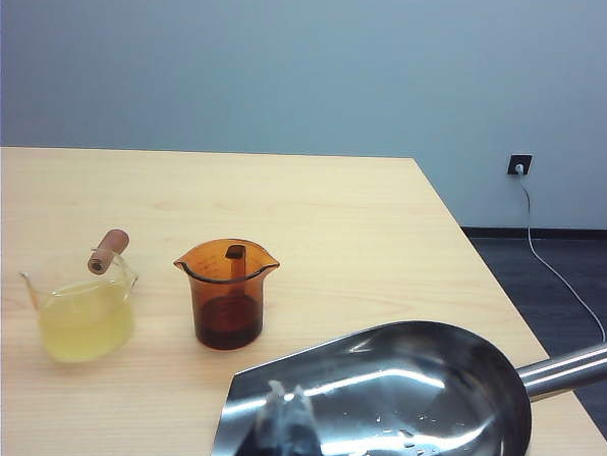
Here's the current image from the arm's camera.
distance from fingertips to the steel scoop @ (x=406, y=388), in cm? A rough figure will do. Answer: 20
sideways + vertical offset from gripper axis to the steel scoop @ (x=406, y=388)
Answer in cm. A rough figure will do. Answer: right: 5; down: 15
